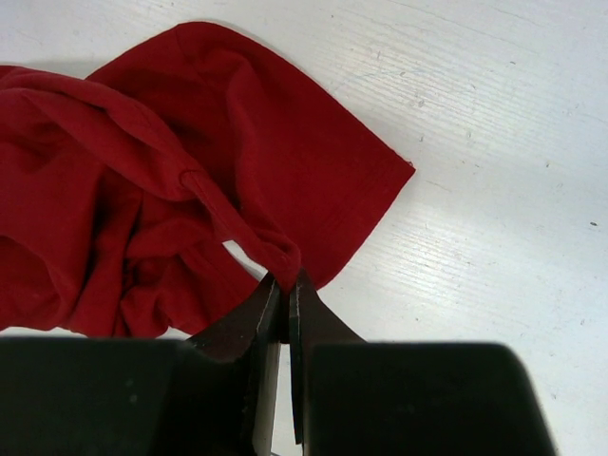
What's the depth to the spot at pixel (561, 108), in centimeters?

Around 22.7 cm.

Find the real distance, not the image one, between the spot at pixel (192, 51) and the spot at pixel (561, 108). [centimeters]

Around 24.0 cm.

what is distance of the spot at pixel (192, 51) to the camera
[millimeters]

Around 248 mm.

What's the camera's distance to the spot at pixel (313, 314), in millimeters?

Around 95 mm.

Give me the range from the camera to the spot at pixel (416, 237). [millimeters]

Around 268 mm.

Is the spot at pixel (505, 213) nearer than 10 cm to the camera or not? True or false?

False.

